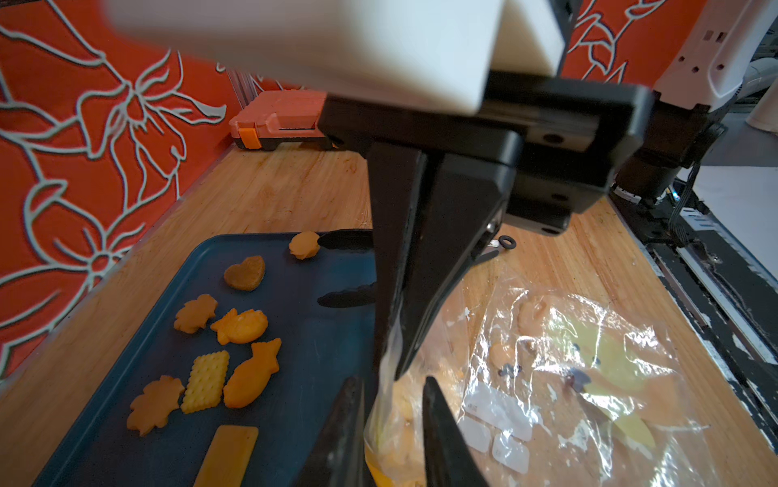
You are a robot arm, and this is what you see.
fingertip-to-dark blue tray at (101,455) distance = 31.0 cm
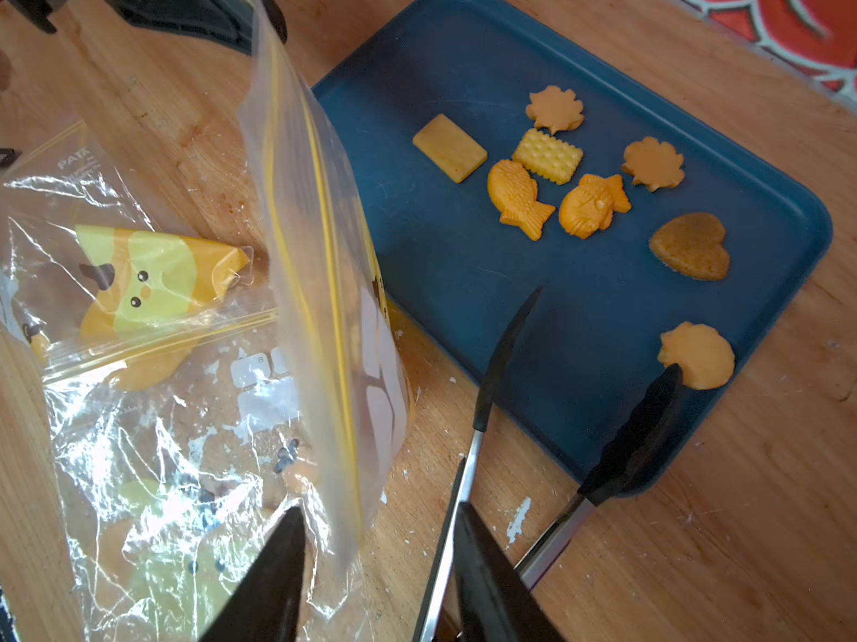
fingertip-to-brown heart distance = 29.1 cm
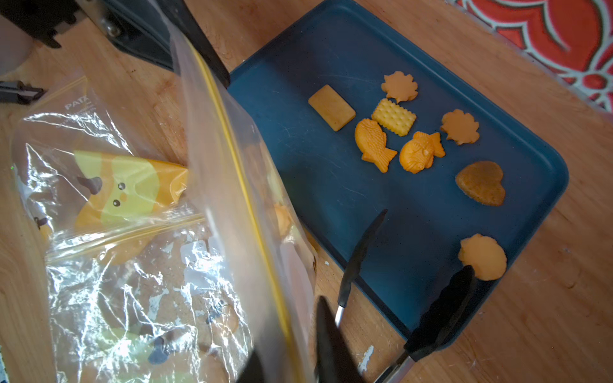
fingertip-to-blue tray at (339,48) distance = 32.5 cm
